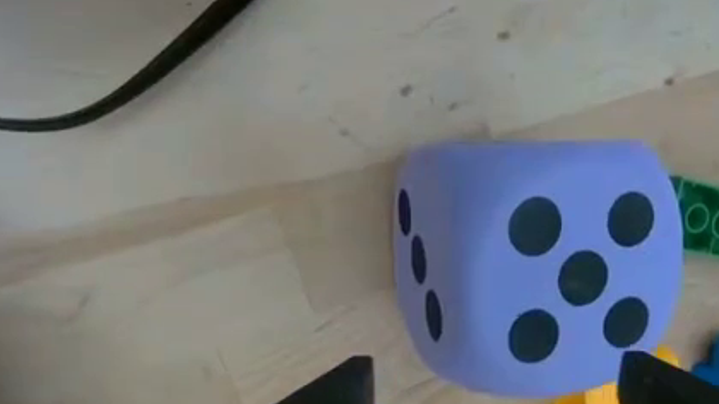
For a straight-on approach to the purple die at (538,225), shift the end effector 16 mm right and 15 mm up.
The approach depth from the fingertips to the purple die at (538,225) is about 55 mm.
